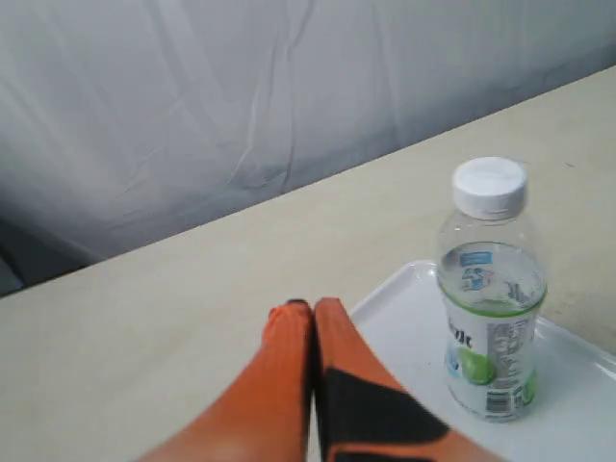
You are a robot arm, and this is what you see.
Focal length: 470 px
> What is the depth value of the tray seen at column 404, row 308?
0.510 m
> camera to the surface at column 372, row 267 distance pls
0.567 m
> hey which is further back, the surface at column 151, row 40 or the surface at column 377, row 65
The surface at column 377, row 65
> The surface at column 72, row 141 is how far from the camera?
0.651 m
